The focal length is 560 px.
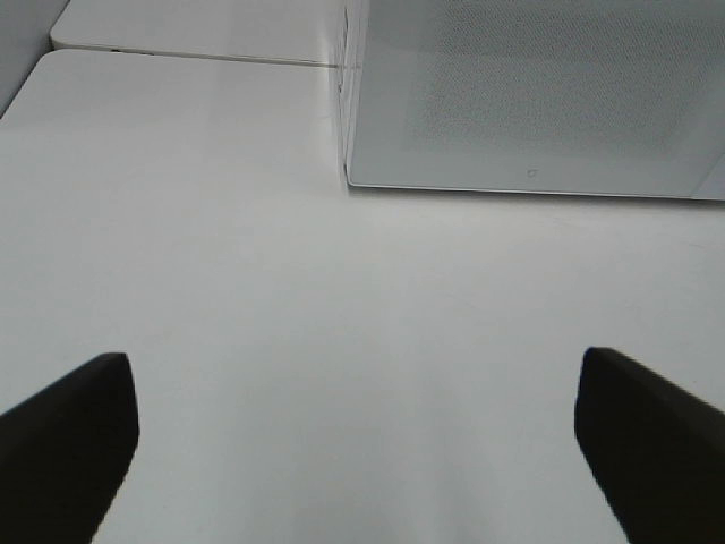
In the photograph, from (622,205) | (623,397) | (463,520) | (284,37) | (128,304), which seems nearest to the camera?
(623,397)

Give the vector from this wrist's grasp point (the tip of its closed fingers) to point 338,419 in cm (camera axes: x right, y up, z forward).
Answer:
(-1.6, -8.9, 27.0)

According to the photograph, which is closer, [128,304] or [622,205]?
[128,304]

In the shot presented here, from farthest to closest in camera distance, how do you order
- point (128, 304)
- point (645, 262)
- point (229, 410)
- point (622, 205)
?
1. point (622, 205)
2. point (645, 262)
3. point (128, 304)
4. point (229, 410)

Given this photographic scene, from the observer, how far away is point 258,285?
466 mm

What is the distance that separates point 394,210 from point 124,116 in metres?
0.315

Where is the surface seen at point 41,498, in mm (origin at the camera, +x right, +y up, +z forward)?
(-49, -39, 87)

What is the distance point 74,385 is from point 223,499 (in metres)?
0.286

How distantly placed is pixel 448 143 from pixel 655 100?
0.175 meters

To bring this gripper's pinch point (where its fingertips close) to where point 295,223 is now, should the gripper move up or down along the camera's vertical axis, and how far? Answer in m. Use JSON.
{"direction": "up", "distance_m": 0.054}

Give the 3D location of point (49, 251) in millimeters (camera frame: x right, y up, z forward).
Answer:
(-262, -3, 474)

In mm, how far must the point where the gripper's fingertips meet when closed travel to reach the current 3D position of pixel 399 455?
280

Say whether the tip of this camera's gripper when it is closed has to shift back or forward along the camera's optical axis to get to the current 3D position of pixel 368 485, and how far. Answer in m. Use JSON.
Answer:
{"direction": "forward", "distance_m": 0.242}

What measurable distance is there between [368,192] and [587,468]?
304 mm

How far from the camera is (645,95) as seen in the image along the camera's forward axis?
0.472 m

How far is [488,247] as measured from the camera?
513mm

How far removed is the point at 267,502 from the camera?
35.1 centimetres

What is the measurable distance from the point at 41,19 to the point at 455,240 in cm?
57.2

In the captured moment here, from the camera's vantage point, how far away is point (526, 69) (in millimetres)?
449

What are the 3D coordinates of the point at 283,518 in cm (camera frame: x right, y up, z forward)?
(-4.7, -16.6, 34.5)

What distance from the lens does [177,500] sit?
0.348 m

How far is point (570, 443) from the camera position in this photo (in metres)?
0.391

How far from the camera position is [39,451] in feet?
0.283

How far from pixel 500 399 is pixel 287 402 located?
155 mm

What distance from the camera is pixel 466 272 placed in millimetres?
491

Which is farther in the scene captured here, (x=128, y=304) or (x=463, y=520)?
(x=128, y=304)
